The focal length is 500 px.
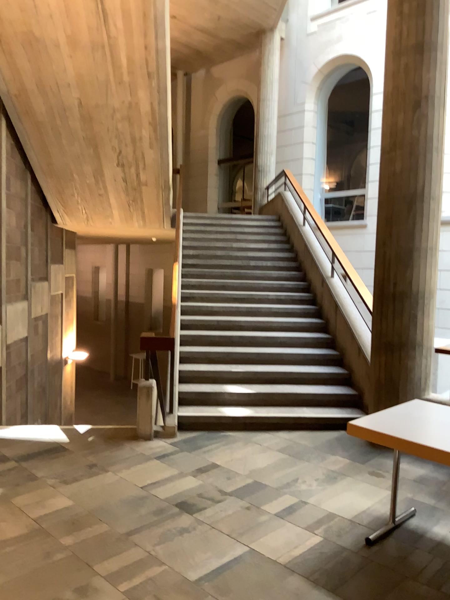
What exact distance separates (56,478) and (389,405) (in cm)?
293

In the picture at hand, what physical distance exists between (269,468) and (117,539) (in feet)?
4.73

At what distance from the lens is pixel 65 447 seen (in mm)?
4258

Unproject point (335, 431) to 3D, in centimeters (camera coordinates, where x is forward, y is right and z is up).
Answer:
(482, 108, -134)

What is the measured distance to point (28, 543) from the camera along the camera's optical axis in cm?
278

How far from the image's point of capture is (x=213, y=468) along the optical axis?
12.8 ft

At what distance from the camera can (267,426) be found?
4918 mm

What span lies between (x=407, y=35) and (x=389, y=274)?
206 cm

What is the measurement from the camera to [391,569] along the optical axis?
266cm

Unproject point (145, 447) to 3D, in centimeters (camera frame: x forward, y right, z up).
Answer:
(432, -68, -134)

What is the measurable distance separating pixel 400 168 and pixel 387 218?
1.44 feet

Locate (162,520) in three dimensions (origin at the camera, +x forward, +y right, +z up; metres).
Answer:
(3.08, -0.39, -1.40)

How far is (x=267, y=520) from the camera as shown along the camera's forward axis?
3121 mm

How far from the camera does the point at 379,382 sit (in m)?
4.59

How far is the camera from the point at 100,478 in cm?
366

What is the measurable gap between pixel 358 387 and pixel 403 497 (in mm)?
1466

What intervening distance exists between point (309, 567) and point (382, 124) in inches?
145

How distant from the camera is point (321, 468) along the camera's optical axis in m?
3.95
